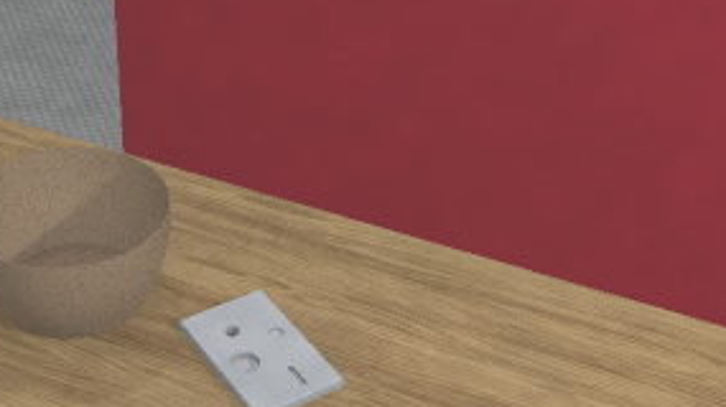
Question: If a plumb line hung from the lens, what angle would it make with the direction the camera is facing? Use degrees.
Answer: 54

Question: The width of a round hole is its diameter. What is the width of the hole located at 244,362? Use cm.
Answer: 2.4

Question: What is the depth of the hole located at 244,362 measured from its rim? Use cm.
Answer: 0.7

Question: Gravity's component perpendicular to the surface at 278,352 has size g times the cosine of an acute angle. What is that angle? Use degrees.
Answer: 1

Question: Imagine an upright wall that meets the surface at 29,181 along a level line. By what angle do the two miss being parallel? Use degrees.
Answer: 7

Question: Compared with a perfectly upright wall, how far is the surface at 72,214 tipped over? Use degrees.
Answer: 19

